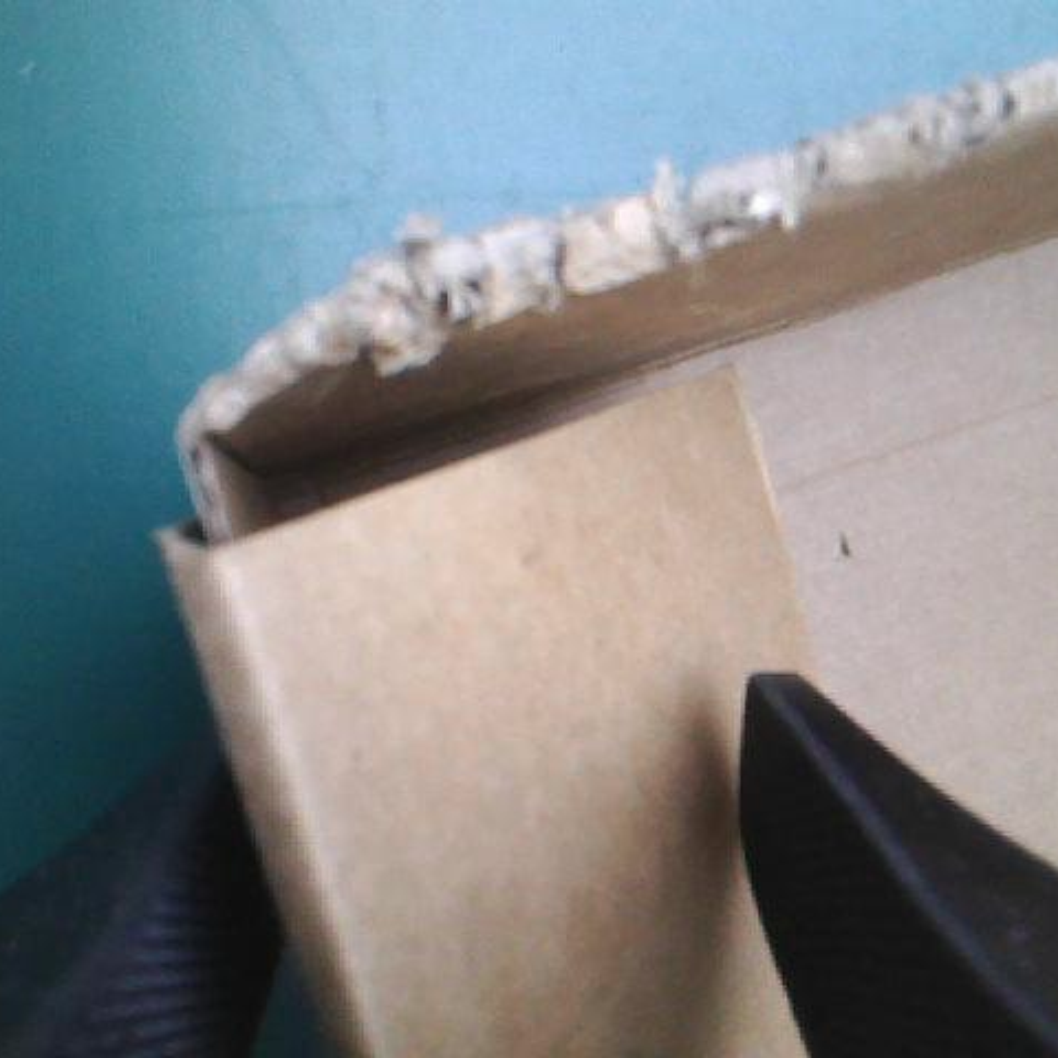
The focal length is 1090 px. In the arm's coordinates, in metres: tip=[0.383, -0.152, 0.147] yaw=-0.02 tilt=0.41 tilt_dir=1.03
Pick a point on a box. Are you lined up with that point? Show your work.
Box: pixel (849, 408)
Where the gripper would land: (519, 761)
Gap right in the picture: about 0.069 m
Gap up in the picture: about 0.040 m
Picture right, in the arm's axes = (cos(yaw), sin(yaw)) = (cos(-0.02), sin(-0.02)) = (1.000, -0.020)
Picture up, in the arm's axes = (-sin(yaw), cos(yaw)) = (0.020, 1.000)
Move = gap right * picture right + gap up * picture up = 0.069 * (1.000, -0.020) + 0.040 * (0.020, 1.000) = (0.070, 0.039) m
Target = tip + move = (0.383, -0.152) + (0.070, 0.039) = (0.453, -0.113) m
Length of the move = sqrt(0.070^2 + 0.039^2) = 0.080 m
Lined up (within 0.02 m)? 0.080 >= 0.02, so no
